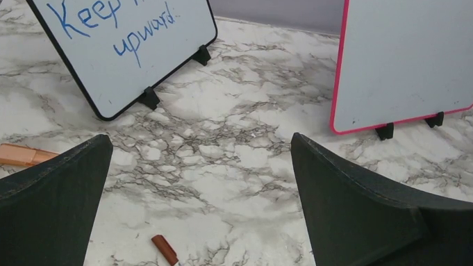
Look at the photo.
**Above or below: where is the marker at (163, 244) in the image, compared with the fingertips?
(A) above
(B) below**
B

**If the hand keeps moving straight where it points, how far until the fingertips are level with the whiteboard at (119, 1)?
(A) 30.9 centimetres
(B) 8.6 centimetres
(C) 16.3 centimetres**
A

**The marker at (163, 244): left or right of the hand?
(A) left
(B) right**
A

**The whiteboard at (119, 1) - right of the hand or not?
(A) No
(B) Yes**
A

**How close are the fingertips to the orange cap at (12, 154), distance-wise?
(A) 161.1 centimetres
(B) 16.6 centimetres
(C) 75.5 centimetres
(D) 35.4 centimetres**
D

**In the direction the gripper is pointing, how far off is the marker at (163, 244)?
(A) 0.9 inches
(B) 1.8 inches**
A

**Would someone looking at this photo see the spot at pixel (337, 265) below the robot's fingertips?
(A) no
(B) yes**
B

